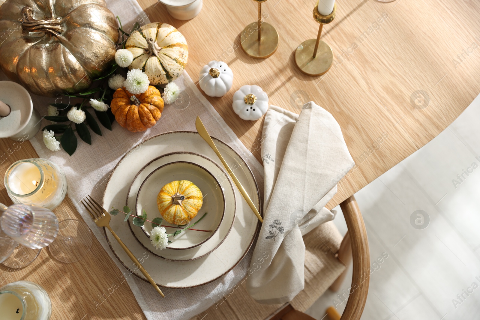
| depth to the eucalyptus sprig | 0.650 meters. |
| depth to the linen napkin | 0.684 meters. |
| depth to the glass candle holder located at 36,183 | 0.656 meters. |
